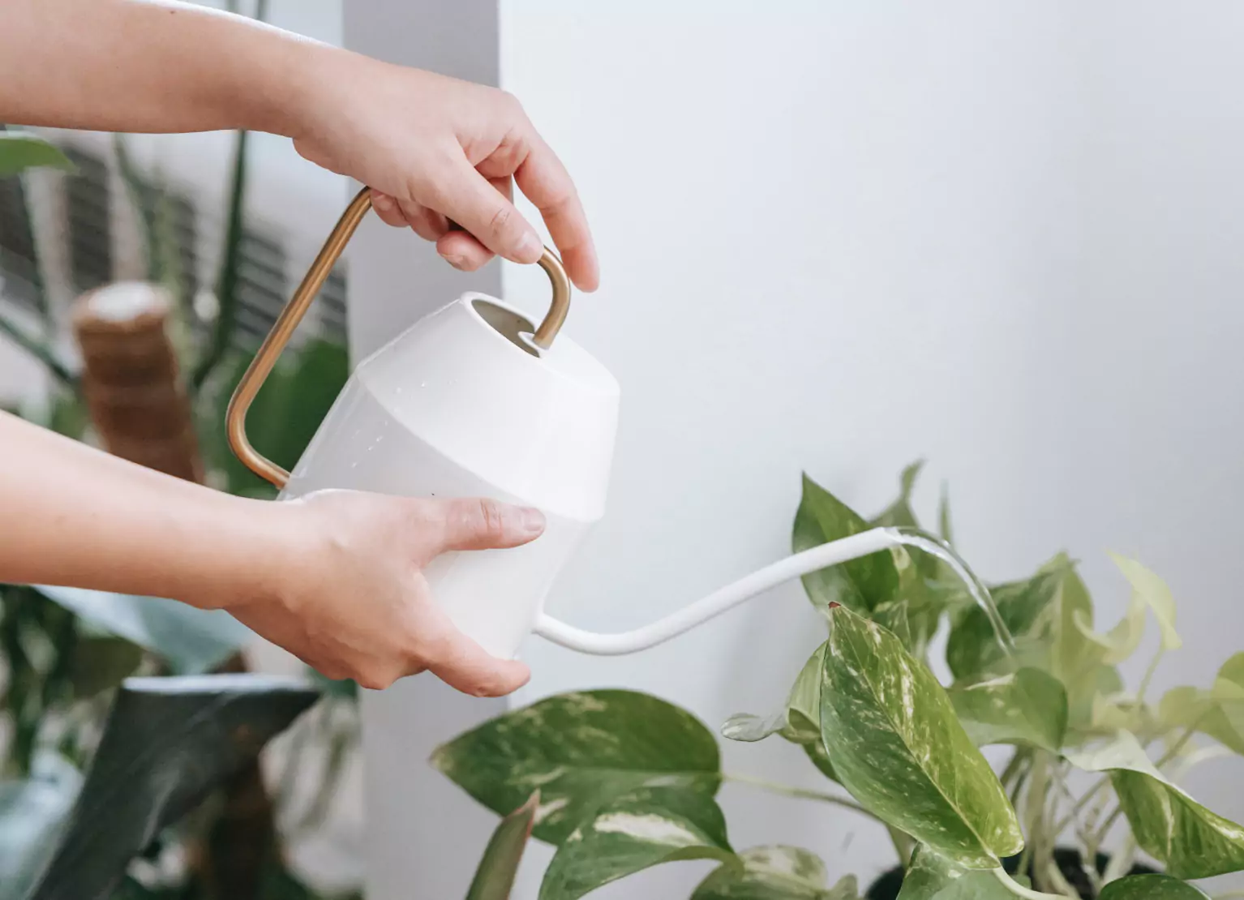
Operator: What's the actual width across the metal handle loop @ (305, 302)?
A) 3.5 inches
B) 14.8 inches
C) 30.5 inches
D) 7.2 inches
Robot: A
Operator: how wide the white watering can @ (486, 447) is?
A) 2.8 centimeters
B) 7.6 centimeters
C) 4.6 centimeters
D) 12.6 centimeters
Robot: D
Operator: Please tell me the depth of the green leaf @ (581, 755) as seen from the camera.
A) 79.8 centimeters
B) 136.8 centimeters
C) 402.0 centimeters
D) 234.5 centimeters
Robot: A
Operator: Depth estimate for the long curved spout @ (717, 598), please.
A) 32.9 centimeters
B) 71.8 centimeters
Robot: B
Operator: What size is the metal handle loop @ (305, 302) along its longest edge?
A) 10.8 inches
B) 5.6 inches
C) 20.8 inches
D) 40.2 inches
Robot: B
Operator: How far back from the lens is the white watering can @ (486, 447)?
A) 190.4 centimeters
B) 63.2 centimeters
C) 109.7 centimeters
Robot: B
